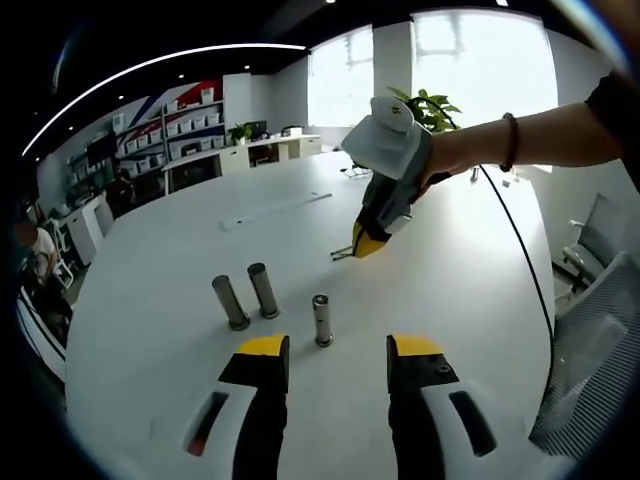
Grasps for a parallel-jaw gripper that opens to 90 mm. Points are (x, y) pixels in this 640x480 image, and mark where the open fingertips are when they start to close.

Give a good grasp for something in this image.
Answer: [[303, 323], [341, 320]]

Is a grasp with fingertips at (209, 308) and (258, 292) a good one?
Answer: No

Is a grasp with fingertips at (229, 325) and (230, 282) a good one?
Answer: Yes

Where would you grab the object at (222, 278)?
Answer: [[211, 306], [247, 296]]

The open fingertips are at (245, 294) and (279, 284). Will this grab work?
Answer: Yes

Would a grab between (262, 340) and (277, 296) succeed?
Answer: No

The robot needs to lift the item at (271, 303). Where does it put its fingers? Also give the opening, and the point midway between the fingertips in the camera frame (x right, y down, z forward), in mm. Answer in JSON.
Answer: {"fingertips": [[245, 296], [280, 285]], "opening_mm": 41, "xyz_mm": [-76, 50, 215]}

